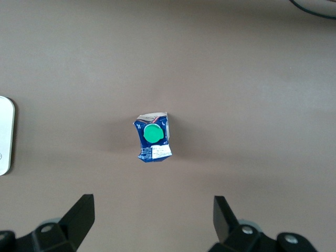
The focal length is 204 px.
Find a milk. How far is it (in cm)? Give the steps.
Pixel: (153, 137)
Endpoints: (139, 138), (169, 135)
Apparent span = sqrt((169 - 139)^2 + (138 - 135)^2) = 30 px
Physical span ≈ 5.2 cm
Distance from the camera = focal length * physical span / apparent span = 204 * 5.2 / 30 = 35.4 cm
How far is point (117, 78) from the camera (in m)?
0.538
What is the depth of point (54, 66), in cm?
53.4
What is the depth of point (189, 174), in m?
0.568
